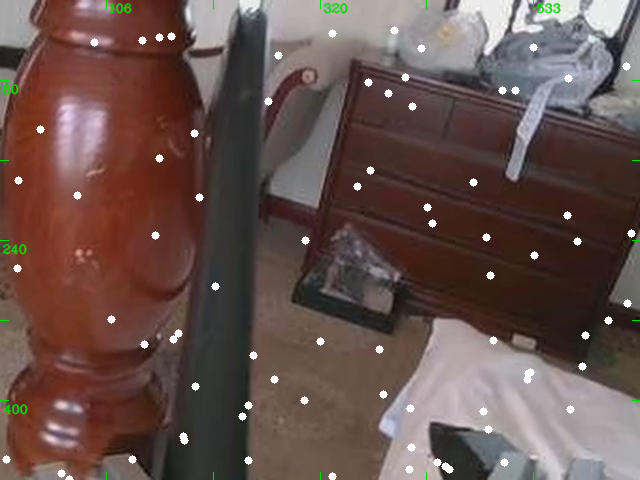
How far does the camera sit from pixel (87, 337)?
It's about 296mm away.
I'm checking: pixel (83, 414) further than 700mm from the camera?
No.
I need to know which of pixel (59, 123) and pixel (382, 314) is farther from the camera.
The farther one is pixel (382, 314).
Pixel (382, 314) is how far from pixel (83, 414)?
About 2498mm apart.
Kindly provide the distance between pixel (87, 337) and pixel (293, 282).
Close to 2705mm.
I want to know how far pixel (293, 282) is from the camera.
2997mm, roughly.
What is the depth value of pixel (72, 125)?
Roughly 256mm from the viewpoint.
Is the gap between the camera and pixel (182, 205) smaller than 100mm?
No.
